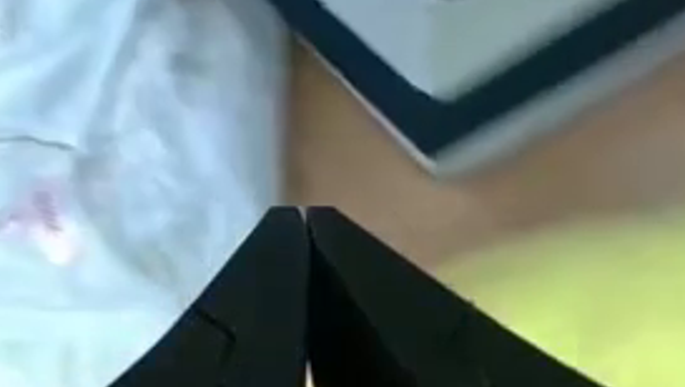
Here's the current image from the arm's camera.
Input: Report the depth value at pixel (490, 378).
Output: around 65 mm
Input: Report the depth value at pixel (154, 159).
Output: around 314 mm
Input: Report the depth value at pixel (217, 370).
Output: around 63 mm
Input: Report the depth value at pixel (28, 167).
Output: around 306 mm
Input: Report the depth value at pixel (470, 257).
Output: around 341 mm
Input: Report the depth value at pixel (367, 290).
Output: around 81 mm
